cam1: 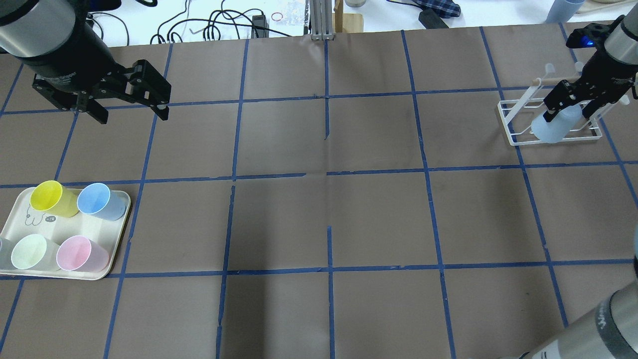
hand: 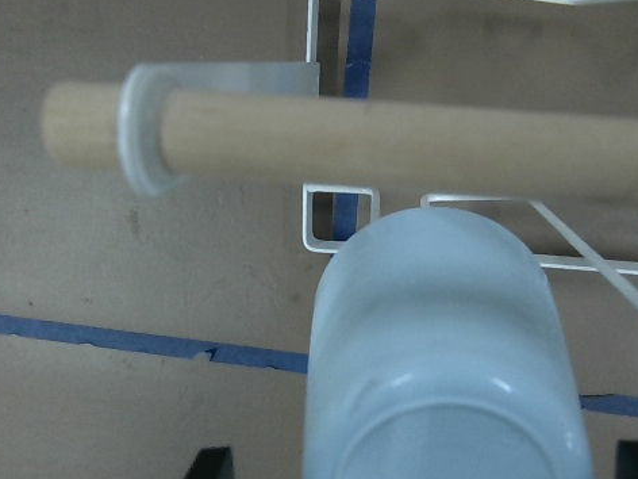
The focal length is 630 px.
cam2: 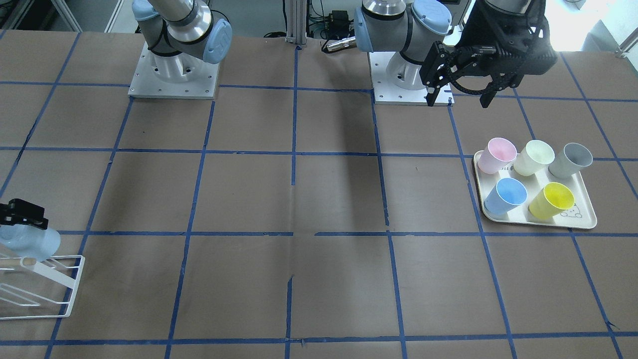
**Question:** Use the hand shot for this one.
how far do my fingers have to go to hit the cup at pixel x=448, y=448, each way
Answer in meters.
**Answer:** Estimate: 0.002 meters to the right, 0.022 meters up and 0.040 meters back.

